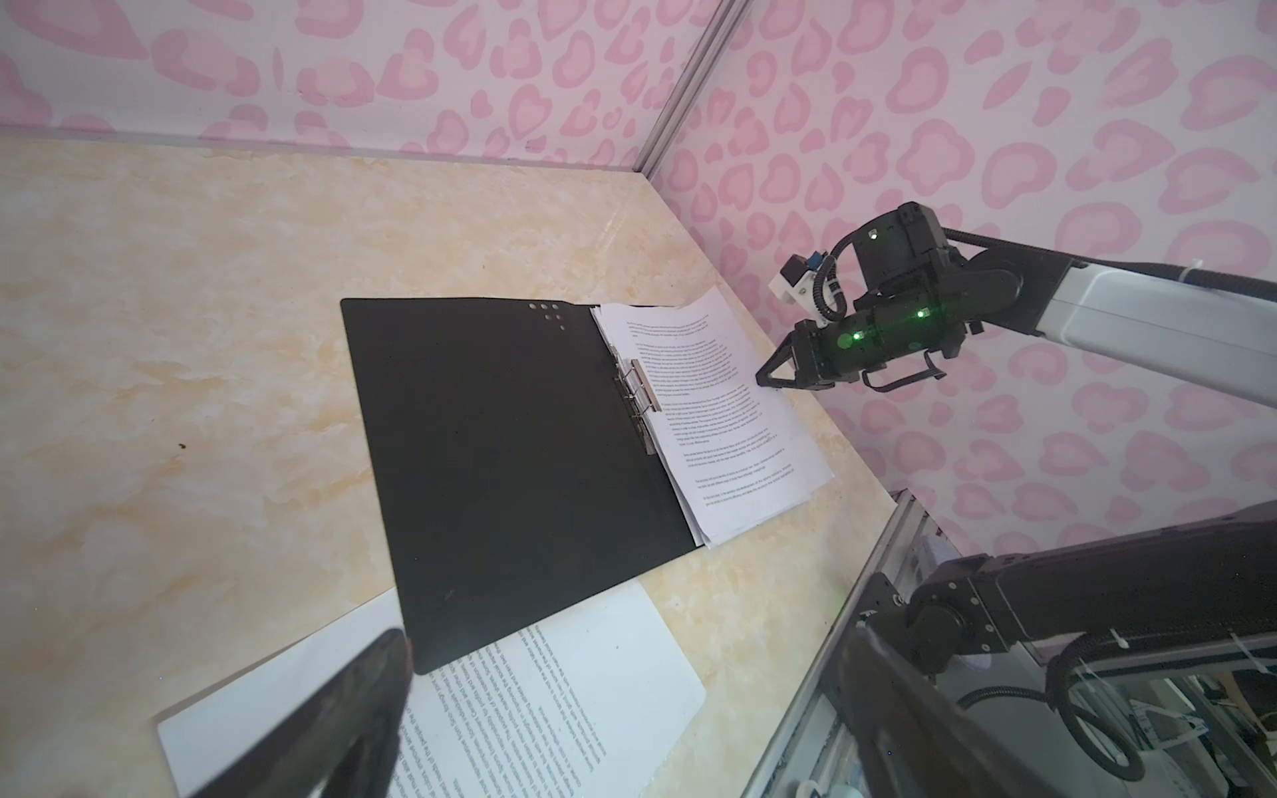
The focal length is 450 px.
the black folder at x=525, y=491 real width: 26.1cm
